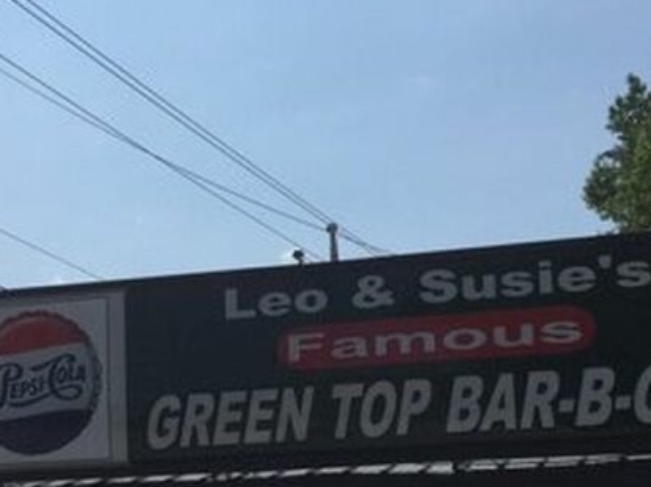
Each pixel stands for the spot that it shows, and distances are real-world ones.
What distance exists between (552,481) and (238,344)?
8.53 feet

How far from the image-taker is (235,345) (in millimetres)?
10938

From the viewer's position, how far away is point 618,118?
134 ft

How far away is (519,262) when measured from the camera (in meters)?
10.6

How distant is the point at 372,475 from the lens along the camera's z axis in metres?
10.1

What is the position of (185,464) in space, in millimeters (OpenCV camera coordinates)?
(-1041, 1638, 10863)

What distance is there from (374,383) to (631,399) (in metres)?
1.80

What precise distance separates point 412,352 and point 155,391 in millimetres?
1998

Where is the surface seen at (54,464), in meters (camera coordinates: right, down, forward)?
(-2.08, 1.69, 11.19)

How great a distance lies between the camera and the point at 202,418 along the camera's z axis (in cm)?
1089

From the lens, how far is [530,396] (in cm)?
1027

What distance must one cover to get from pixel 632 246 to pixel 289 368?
8.45ft

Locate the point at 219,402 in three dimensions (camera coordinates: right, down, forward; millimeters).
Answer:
(-782, 1180, 10883)

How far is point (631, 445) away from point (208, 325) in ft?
10.5

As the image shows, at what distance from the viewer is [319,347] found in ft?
35.4

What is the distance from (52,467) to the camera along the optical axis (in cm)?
1119

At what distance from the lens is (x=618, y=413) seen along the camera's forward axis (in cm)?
1003

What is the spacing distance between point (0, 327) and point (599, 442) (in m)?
4.78
